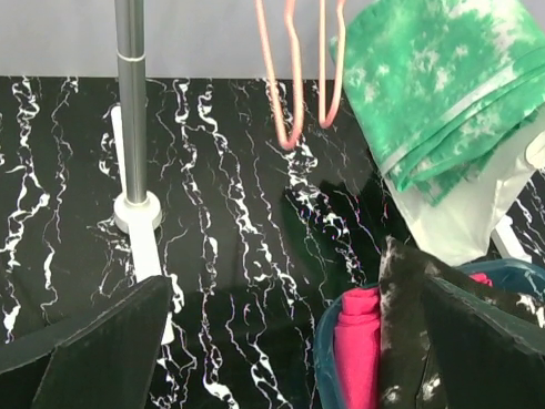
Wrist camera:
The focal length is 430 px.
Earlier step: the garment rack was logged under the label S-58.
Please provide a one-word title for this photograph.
Laundry

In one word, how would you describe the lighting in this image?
Bright

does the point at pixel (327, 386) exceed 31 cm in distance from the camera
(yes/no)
yes

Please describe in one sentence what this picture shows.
Above a black surface with white marble-like veining, a gripper's dark fingers frame a view of a grey pole on a white base, pink hanger-like loops, a green and white patterned cloth, and a teal container holding pink and dark fabric.

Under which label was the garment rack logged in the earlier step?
The garment rack was logged under the label S-58.

